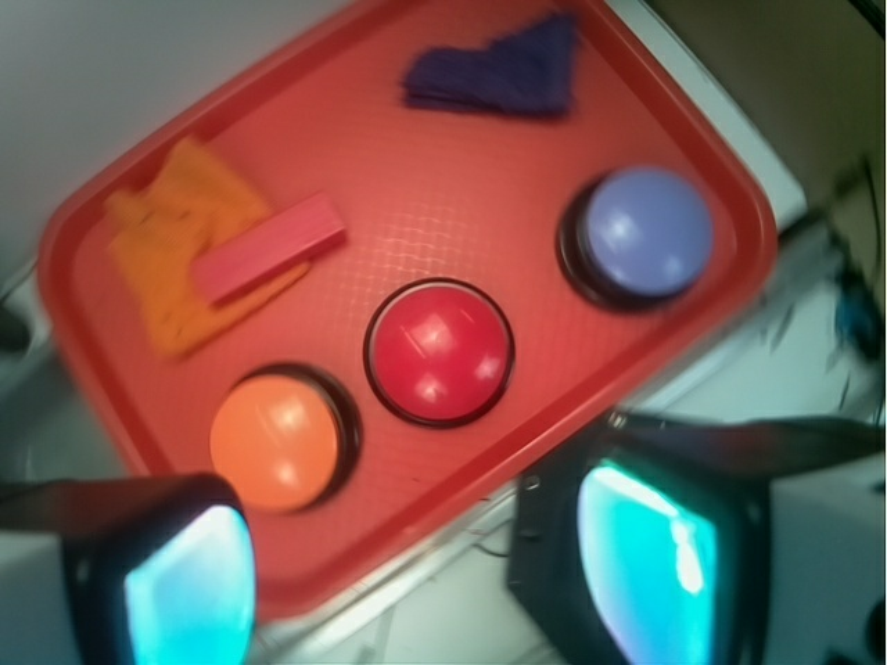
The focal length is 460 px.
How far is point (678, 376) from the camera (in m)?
0.273
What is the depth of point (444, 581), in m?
0.270
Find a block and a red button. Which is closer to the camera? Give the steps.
Block: at (269, 247), depth ≈ 27.1 cm
Red button: at (440, 351), depth ≈ 24.5 cm
Depths: 24.5 < 27.1
Closer to the camera: red button
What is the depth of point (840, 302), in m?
0.272
